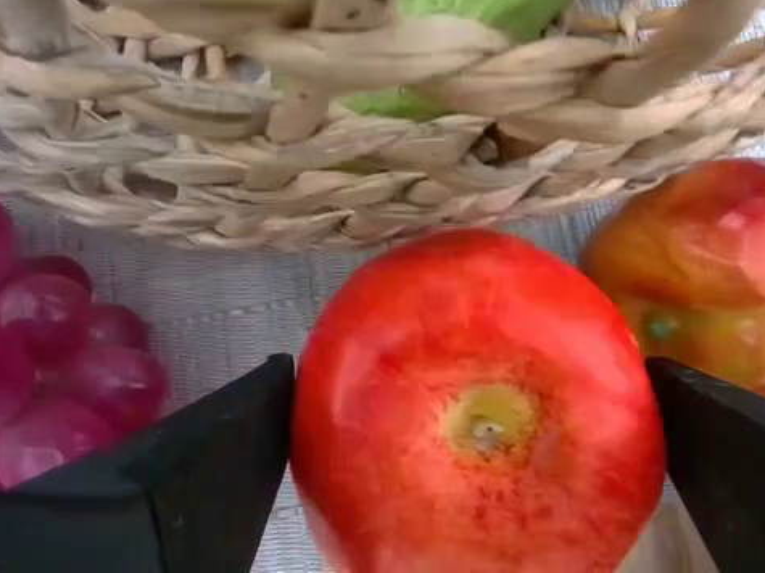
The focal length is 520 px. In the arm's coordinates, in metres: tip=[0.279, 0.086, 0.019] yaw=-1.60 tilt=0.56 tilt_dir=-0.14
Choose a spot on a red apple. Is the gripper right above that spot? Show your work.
Red apple: at (480, 443)
Going straight down, the gripper lands at: (481, 376)
Gap right in the image ≈ -0.004 m
Gap up in the image ≈ -0.011 m
Image right, in the arm's axes = (cos(yaw), sin(yaw)) = (cos(-1.60), sin(-1.60)) = (-0.029, -1.000)
Image up, in the arm's axes = (-sin(yaw), cos(yaw)) = (1.000, -0.029)
Move = gap right * image right + gap up * image up = -0.004 * (-0.029, -1.000) + (-0.011) * (1.000, -0.029) = (-0.011, 0.004) m
Goal = tip + move = (0.279, 0.086) + (-0.011, 0.004) = (0.268, 0.090) m
Length of the move = sqrt((-0.011)^2 + 0.004^2) = 0.012 m
Lined up (within 0.02 m)? 0.012 < 0.02, so yes
